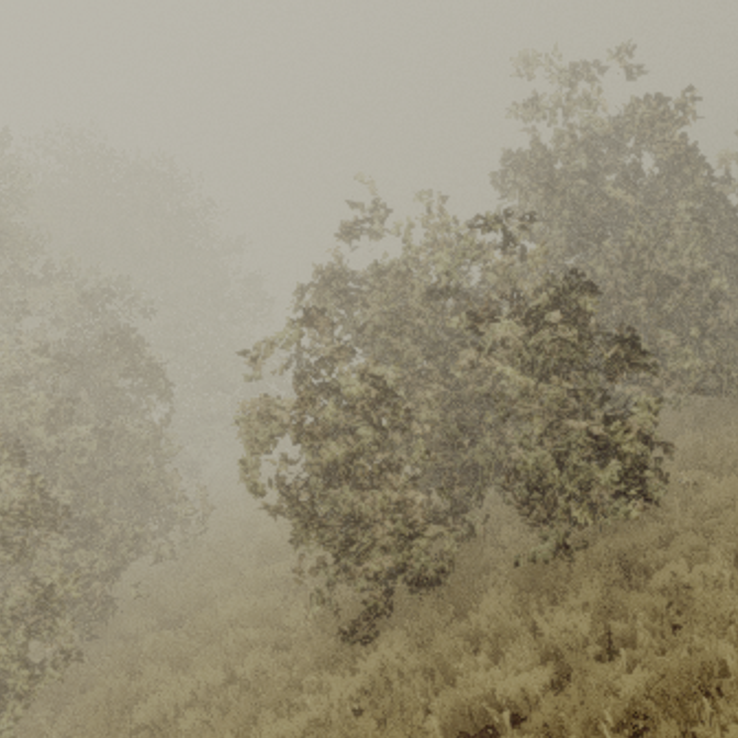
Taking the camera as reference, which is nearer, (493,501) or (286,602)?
(286,602)

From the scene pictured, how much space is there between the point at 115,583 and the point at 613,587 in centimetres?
886

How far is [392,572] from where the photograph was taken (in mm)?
8311

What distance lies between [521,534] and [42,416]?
7.86 m

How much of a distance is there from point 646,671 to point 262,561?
31.4 feet

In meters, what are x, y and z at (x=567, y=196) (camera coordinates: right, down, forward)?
(3.57, -3.06, 12.03)

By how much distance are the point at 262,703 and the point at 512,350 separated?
464cm

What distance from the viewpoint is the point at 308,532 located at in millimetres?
8210

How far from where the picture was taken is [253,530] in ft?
56.6

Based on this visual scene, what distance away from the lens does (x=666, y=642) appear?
20.7 ft

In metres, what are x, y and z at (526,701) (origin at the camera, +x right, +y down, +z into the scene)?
(1.42, 2.94, 6.14)

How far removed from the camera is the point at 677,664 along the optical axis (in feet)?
17.0

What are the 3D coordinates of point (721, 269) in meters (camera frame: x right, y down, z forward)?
(7.28, -2.05, 13.53)

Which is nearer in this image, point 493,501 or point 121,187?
point 493,501

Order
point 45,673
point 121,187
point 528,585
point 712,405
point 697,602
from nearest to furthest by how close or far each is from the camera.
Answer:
point 697,602
point 528,585
point 45,673
point 712,405
point 121,187

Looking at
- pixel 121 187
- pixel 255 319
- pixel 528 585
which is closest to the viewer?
pixel 528 585

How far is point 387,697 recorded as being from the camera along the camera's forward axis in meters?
7.16

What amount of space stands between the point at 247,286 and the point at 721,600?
29.7 m

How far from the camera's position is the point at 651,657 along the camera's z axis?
5.99m

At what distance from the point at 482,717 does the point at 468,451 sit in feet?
13.9

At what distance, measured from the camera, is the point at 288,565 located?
12637 millimetres

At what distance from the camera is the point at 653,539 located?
812cm

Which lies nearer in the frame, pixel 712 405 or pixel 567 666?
pixel 567 666
